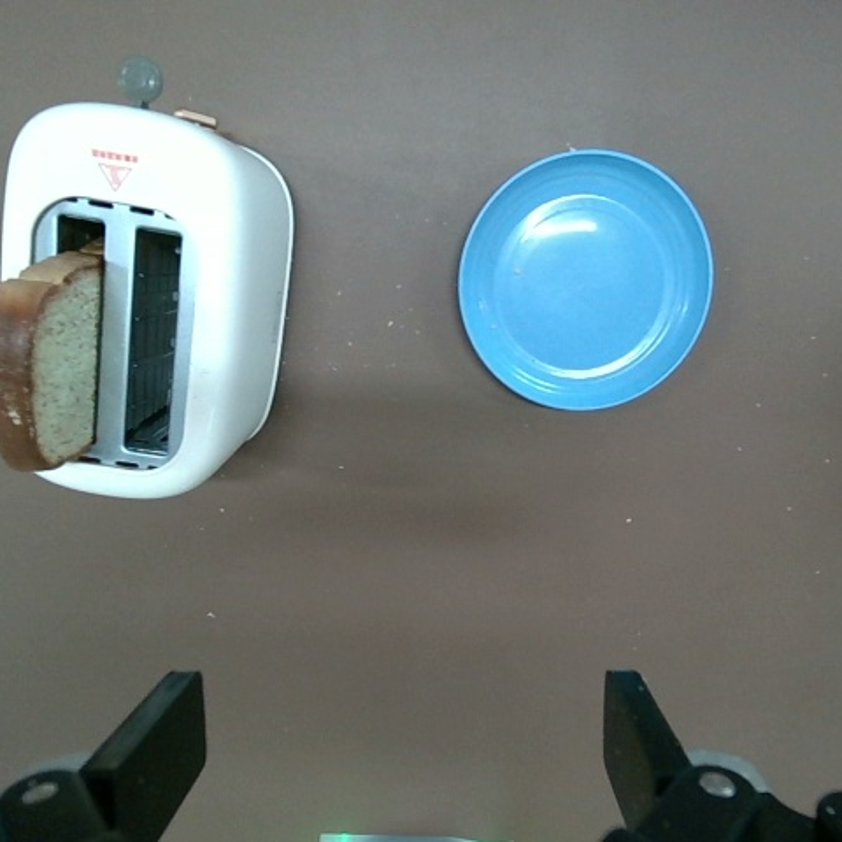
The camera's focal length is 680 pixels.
Input: Identify the direction, left or right, in which the bread slice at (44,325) must move to be horizontally centred in the picture.
Output: right
Input: i need to know: does the blue plate at (586,267) go farther from the camera or closer to the camera when it's moved to the bread slice?
Output: closer
Input: right or left: to end up in the horizontal centre of the frame, which way does the blue plate at (586,267) move?
Output: left
Input: I need to know whether the blue plate at (586,267) is narrow enough for fingers that open to 10 cm. Is it? (yes/no)
Output: no
